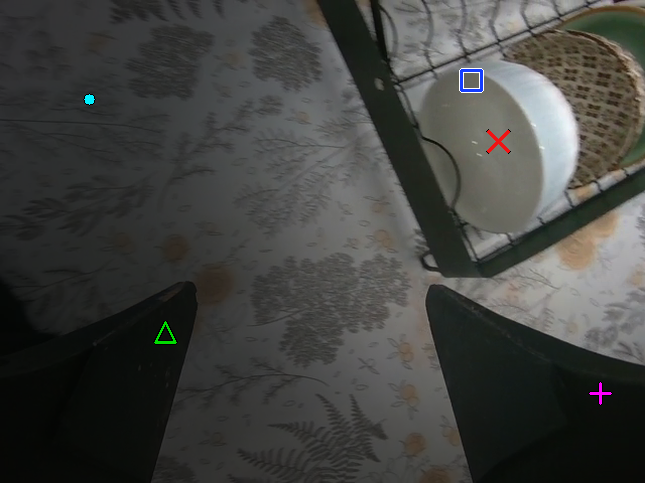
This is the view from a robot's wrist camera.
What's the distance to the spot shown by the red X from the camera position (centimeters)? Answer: 24.8
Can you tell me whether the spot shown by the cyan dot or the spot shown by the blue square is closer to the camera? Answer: spot shown by the blue square
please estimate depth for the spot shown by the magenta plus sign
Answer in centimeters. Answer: 6.0
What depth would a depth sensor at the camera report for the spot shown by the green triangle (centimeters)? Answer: 12.1
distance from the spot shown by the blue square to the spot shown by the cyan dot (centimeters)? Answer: 26.8
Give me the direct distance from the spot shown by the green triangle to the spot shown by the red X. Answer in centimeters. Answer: 22.6
